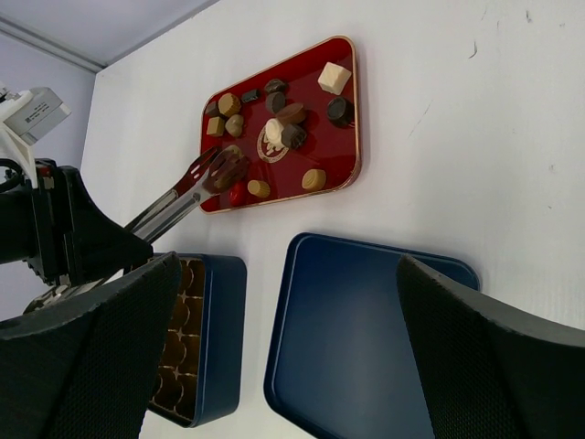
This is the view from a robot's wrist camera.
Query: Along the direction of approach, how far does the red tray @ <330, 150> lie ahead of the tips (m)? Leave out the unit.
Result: 0.215
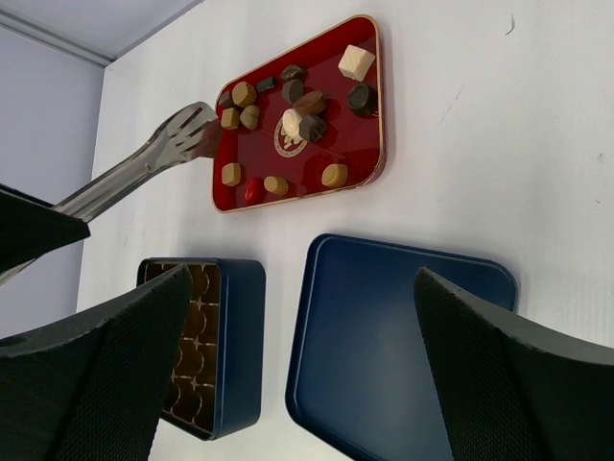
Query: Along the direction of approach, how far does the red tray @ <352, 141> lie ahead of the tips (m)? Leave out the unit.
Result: 0.215
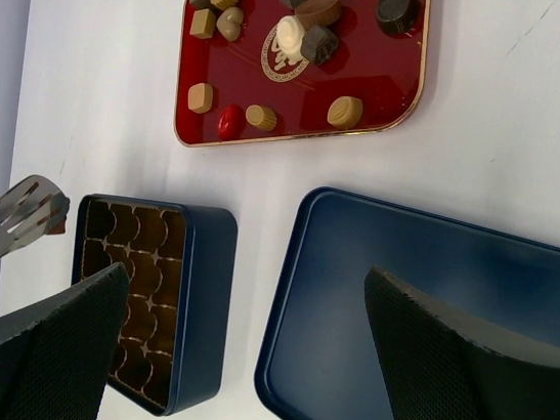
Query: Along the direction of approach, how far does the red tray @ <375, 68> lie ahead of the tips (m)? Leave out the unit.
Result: 0.190
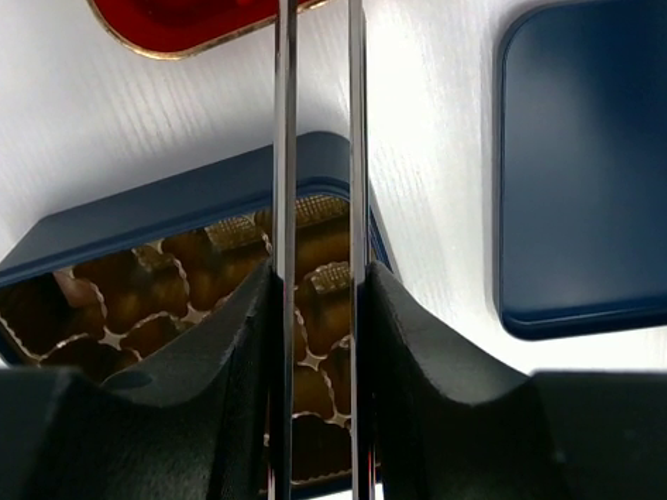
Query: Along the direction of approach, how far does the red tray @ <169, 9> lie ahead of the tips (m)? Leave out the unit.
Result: 0.136
